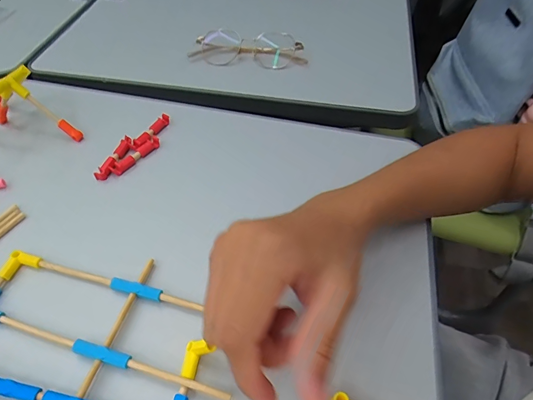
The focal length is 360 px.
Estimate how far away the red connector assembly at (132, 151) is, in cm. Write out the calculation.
Opposite edges: (94, 176), (169, 121)
True span ≈ 9.6 cm
Span in the image = √((169 - 94)² + (176 - 121)²) = 93 px
Depth = focal length · true span / span in the image = 360 · 9.6 / 93 = 37.2 cm
